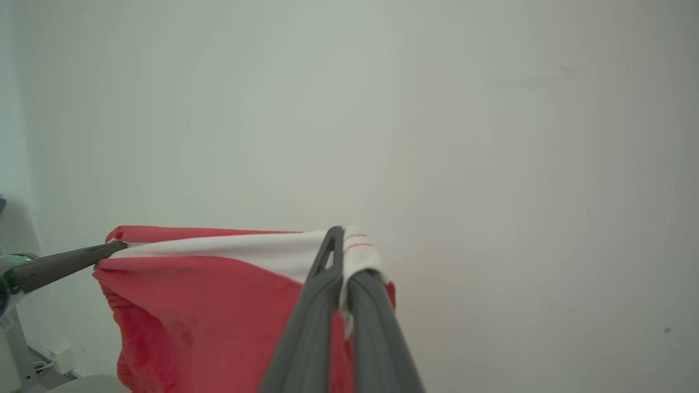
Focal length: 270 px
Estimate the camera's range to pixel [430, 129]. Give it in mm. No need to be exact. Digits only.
304
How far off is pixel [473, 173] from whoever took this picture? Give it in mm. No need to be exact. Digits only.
308
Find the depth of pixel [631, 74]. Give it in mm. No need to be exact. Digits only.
271
